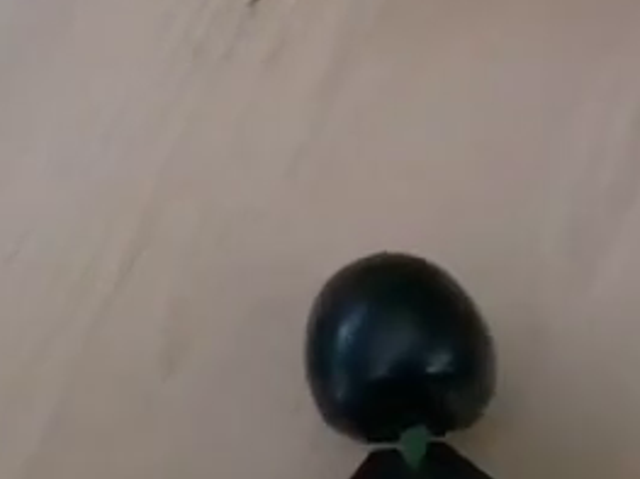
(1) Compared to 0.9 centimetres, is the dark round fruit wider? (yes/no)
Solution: Yes
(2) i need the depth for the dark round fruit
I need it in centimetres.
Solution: That's 9.3 centimetres.
